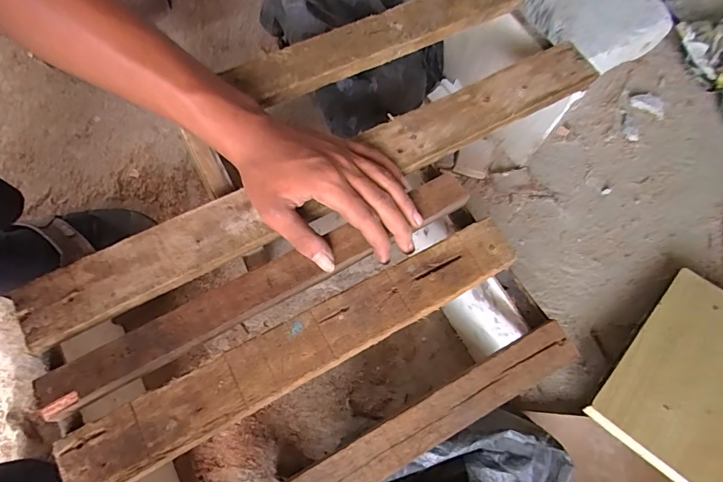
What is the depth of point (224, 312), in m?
0.331
